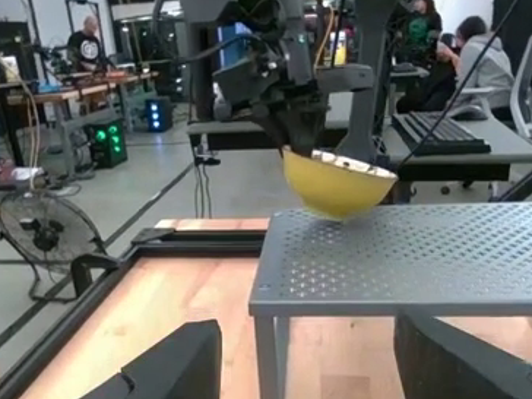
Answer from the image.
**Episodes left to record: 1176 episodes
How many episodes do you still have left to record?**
There are 1176 episodes left to record.

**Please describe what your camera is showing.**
A dark robot arm holds a tilted yellow bowl over a perforated grey metal rack on a wooden surface, with a fan, desks, computers and several people in the workspace behind.

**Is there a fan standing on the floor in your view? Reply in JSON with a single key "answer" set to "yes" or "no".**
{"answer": "yes"}

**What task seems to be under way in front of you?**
A robot arm seems to be tipping or placing a yellow bowl on a metal rack.

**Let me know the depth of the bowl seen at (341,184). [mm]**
442 mm, roughly.

